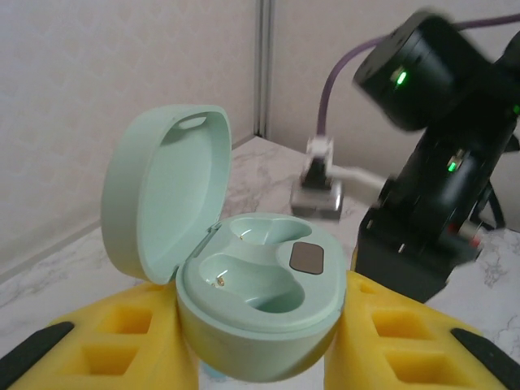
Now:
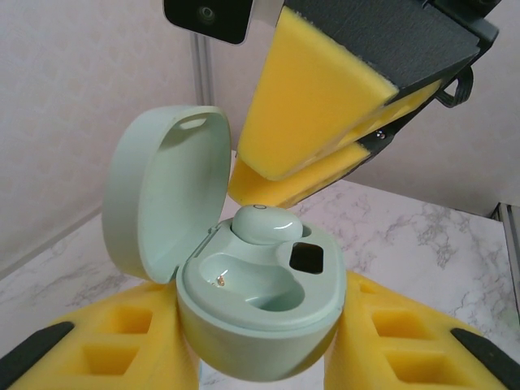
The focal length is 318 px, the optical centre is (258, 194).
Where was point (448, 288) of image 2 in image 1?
[493, 308]
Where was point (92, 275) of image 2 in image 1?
hidden
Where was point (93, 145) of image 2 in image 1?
hidden
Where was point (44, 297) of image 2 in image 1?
[108, 261]
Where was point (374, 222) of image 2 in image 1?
hidden
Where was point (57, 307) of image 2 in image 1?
[118, 272]
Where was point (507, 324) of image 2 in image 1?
out of view
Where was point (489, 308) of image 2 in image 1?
out of view
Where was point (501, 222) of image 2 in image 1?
out of view
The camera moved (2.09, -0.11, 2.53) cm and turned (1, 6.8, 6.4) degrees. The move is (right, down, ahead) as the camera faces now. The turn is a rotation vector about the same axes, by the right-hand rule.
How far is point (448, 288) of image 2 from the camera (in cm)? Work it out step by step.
In image 1: (493, 308)
Lens distortion: small
Without the rotation = (493, 308) rotated by (-1, -6.8, -6.4) degrees = (451, 282)
Shift in y = 282 - 288 = -6 px, too small to triangulate
Depth ~ 47.9 cm
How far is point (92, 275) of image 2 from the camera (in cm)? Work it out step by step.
In image 1: hidden, so can't triangulate
Depth ~ 49.3 cm
